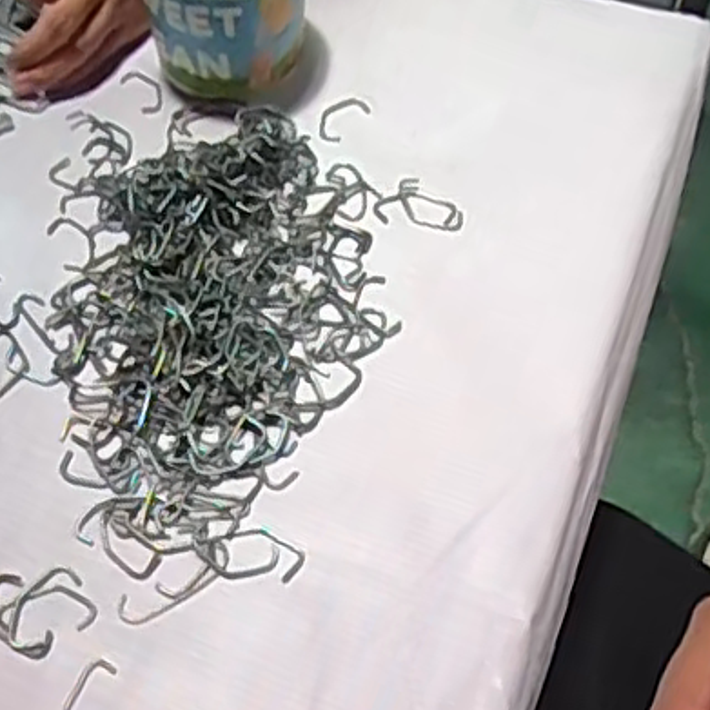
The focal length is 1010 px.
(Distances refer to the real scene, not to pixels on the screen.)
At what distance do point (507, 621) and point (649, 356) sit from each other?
1.132m

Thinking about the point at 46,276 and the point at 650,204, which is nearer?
the point at 46,276

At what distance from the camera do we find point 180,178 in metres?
0.484

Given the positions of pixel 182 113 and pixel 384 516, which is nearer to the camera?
pixel 384 516

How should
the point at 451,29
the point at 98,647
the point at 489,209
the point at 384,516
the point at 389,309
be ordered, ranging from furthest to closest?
the point at 451,29, the point at 489,209, the point at 389,309, the point at 384,516, the point at 98,647

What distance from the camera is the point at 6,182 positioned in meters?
0.512

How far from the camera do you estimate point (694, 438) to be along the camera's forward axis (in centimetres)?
139.1

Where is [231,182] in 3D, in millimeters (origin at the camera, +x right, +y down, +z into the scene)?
(-59, -82, 489)

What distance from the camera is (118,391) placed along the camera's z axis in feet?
1.426

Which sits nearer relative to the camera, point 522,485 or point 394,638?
point 394,638

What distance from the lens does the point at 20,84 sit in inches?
21.32

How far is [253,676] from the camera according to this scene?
0.366 m

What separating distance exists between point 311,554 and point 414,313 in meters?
0.132

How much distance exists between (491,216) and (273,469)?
0.599ft

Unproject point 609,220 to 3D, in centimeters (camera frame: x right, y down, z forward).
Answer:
(12.6, -6.6, 52.7)

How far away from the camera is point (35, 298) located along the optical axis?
46.7 cm

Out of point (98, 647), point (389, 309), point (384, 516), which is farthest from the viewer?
point (389, 309)

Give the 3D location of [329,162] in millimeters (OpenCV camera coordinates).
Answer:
(-13, -96, 521)

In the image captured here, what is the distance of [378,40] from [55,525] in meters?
0.332

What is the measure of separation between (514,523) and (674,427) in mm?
1072

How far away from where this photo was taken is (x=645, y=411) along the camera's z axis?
1429 mm

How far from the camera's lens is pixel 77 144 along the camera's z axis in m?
0.529

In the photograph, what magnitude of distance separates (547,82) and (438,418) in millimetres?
235
